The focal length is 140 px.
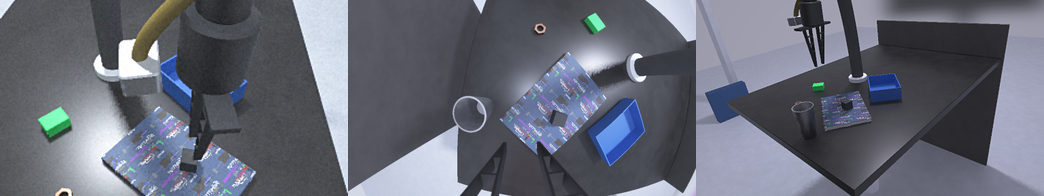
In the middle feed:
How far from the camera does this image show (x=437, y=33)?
0.472 metres

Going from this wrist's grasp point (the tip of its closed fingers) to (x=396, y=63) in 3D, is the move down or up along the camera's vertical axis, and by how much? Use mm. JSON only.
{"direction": "up", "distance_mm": 157}

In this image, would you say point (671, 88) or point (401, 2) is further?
point (671, 88)

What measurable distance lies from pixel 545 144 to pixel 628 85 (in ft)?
1.006

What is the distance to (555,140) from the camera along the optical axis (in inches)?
12.57

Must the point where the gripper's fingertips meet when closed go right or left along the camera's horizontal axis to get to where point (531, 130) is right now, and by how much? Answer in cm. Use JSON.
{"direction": "right", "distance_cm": 2.3}

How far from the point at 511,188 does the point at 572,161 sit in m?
0.199

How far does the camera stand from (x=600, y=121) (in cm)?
32.2

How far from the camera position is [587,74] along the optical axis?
30.7cm

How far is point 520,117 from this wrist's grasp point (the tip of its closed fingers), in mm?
193

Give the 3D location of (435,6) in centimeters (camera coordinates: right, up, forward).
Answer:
(-35.8, 37.3, 38.4)

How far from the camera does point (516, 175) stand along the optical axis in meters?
0.342

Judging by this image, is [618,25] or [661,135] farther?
[661,135]

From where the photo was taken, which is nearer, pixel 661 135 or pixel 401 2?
pixel 401 2

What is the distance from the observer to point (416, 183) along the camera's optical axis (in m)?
1.145

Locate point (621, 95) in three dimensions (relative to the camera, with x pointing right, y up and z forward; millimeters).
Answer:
(292, 9, 324)

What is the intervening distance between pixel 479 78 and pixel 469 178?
302mm

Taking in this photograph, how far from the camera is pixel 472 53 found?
12.53 inches

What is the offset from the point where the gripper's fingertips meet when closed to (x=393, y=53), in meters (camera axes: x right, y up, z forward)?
(-0.402, 0.184, 0.148)

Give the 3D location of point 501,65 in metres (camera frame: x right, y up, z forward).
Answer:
(-0.051, 0.080, 0.320)

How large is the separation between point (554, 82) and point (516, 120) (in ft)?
0.409

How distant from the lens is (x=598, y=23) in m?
0.286

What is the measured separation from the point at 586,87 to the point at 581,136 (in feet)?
0.430

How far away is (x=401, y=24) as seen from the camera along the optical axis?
0.265 metres

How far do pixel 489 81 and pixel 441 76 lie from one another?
44.0 cm
